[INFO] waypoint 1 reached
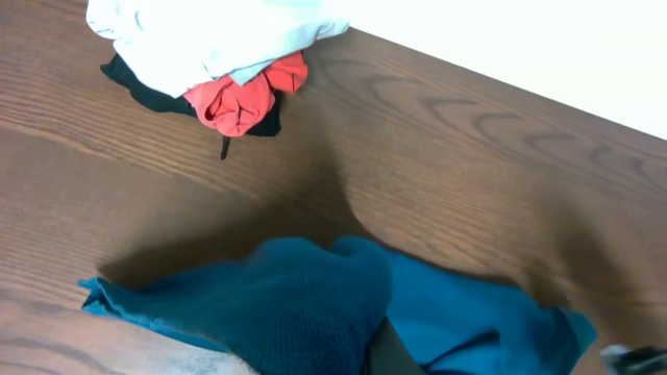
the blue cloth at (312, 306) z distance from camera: 8.2 cm
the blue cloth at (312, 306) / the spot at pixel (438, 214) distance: 47.6 cm
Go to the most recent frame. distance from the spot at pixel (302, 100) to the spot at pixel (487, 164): 32.7 cm
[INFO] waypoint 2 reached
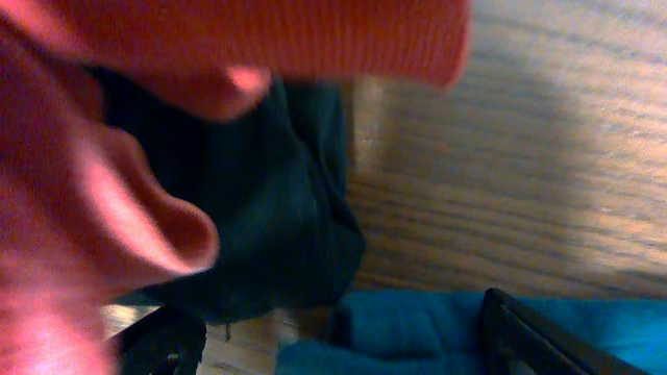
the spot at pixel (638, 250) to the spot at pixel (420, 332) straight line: 6.9 cm
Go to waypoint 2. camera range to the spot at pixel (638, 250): 9.8 cm
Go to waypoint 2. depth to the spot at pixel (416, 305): 9.9 cm
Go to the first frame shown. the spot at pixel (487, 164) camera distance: 57.1 cm
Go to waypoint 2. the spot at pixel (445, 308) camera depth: 9.9 cm
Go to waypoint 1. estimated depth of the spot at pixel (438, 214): 52.8 cm
